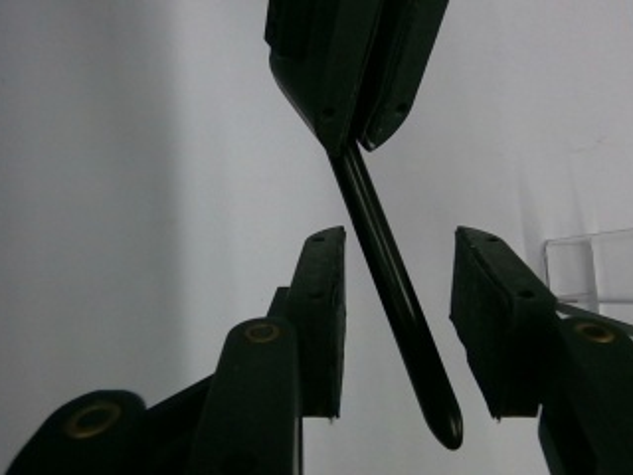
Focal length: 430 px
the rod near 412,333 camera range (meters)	0.087
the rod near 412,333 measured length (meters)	0.065
